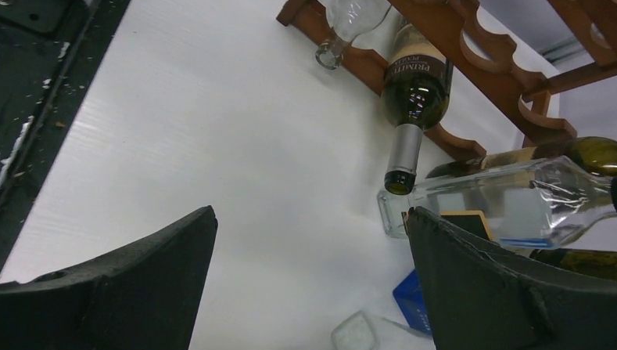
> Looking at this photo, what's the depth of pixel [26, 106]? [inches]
10.6 in.
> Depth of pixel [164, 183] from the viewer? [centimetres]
It's about 30.8 cm away.
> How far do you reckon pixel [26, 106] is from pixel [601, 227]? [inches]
Close to 29.5 in.
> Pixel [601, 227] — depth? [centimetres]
52.6 cm.
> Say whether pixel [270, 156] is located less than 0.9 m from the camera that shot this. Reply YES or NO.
YES
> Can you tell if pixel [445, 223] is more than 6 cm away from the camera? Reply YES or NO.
YES
